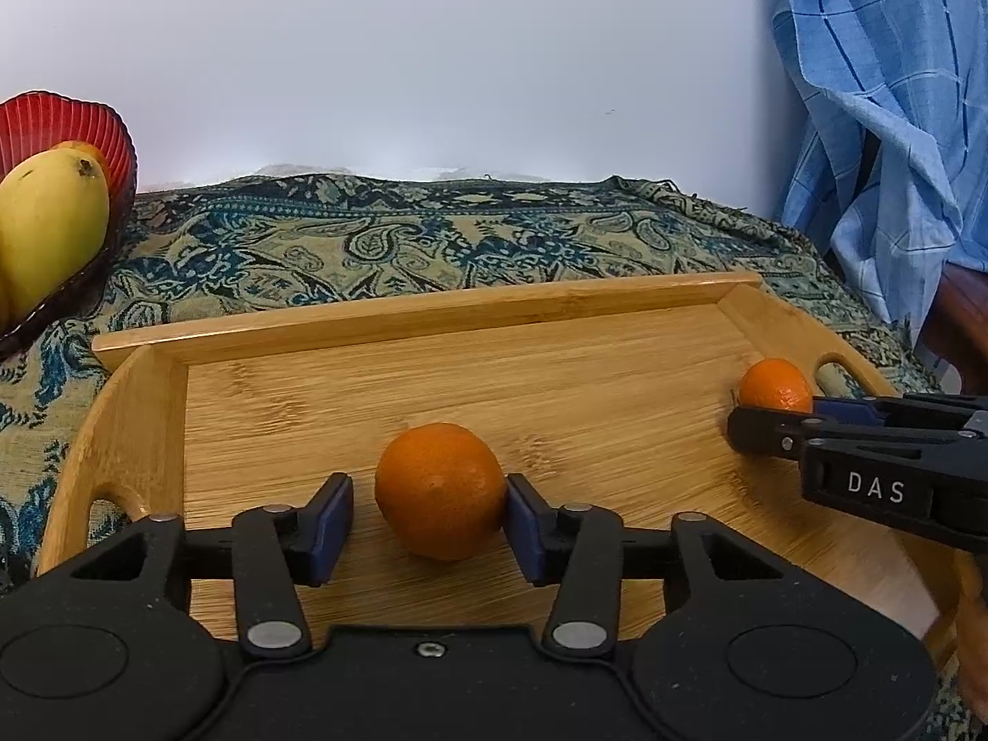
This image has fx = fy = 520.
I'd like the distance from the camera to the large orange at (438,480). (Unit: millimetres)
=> about 135 millimetres
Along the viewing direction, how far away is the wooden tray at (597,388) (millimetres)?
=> about 230 millimetres
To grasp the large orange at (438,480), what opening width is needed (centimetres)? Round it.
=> about 3 centimetres
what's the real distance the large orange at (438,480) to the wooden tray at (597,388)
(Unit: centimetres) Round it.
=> about 12 centimetres
